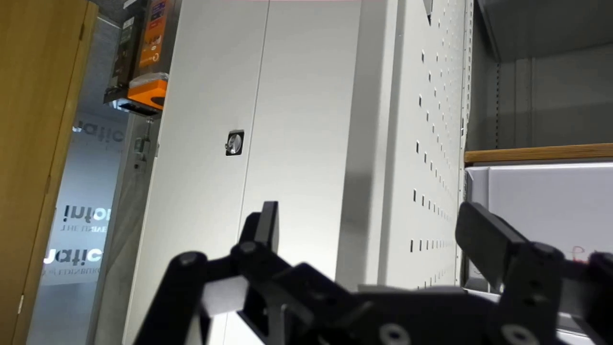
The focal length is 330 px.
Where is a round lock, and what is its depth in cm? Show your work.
Location: (234, 143)
Opposite edges: (232, 155), (236, 129)
Size in pixels = √((236 - 232)² + (155 - 129)²) = 26 px
Actual size ≈ 9.7 cm
Distance = focal length × actual size / size in pixels = 330 × 9.7 / 26 = 123.1 cm
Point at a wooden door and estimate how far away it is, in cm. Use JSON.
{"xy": [36, 143], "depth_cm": 189.3}
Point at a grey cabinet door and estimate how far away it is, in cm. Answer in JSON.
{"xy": [376, 191], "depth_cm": 16.7}
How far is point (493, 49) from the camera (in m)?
1.198
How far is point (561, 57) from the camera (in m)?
1.182
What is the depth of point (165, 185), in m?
1.438
